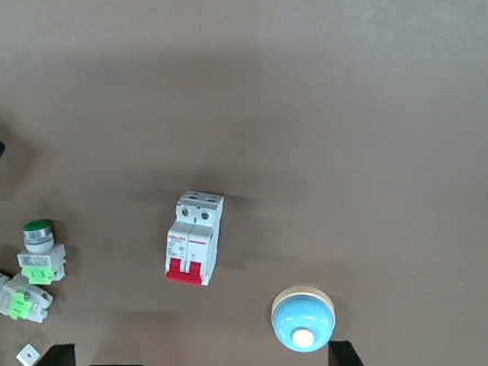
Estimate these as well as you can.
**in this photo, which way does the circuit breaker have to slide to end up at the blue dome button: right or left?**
right

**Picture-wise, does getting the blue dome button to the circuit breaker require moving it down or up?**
up

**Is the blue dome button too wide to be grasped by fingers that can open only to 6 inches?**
no

